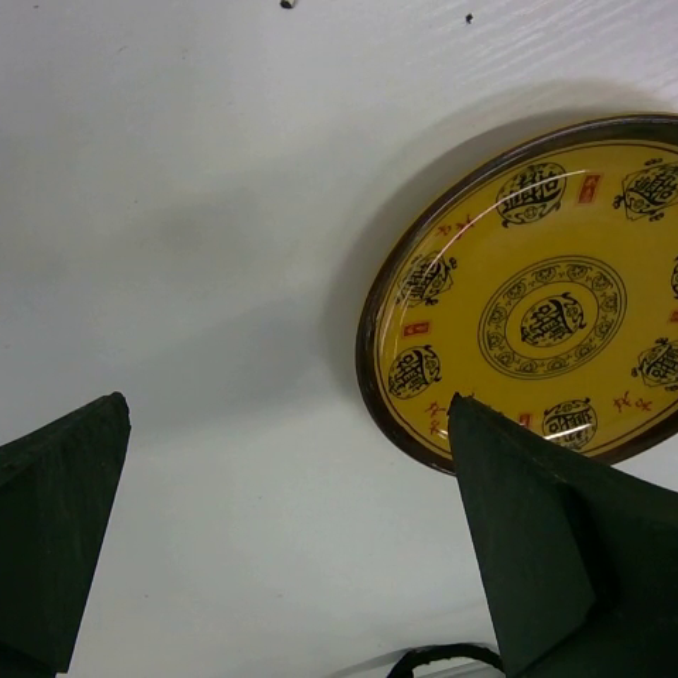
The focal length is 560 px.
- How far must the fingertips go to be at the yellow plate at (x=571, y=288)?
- Around 11.6 cm, I'd say.
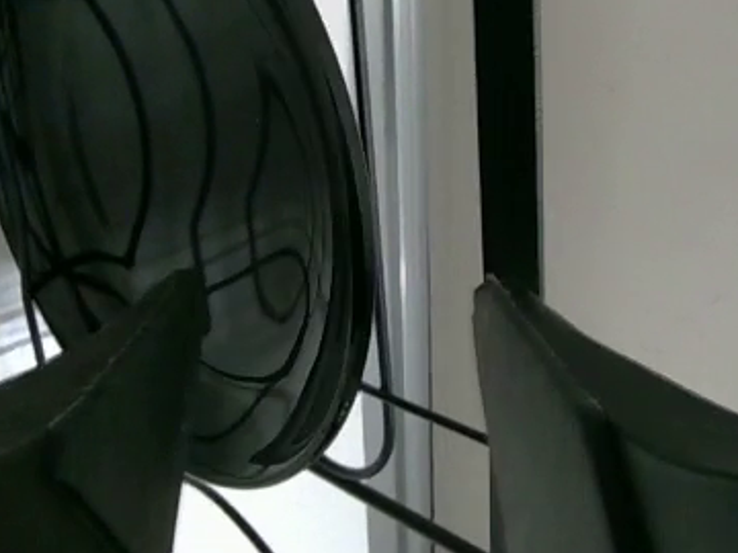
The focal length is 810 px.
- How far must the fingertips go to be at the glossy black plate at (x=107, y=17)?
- Around 7.3 cm, I'd say.
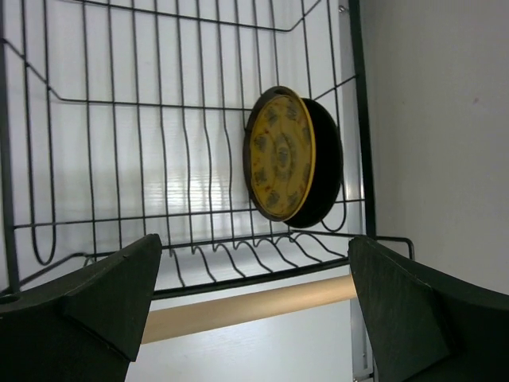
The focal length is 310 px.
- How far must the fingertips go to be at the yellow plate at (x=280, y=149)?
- Around 22.8 cm, I'd say.
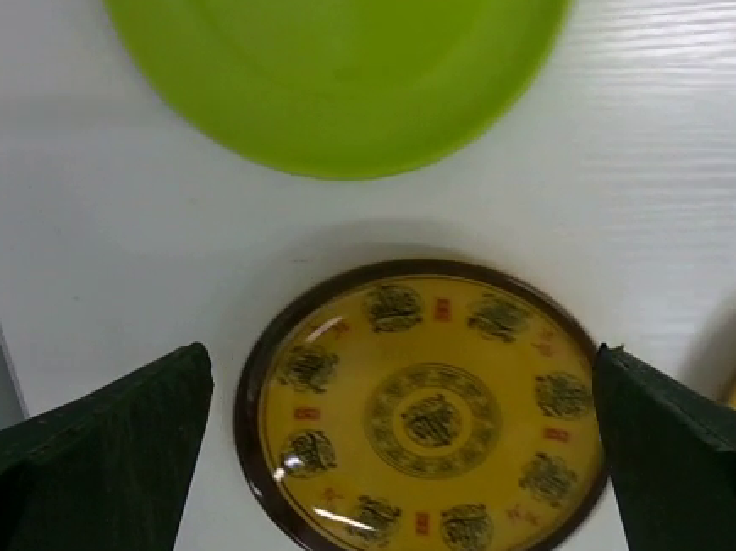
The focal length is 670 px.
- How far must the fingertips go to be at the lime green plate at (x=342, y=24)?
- Around 12.4 cm, I'd say.
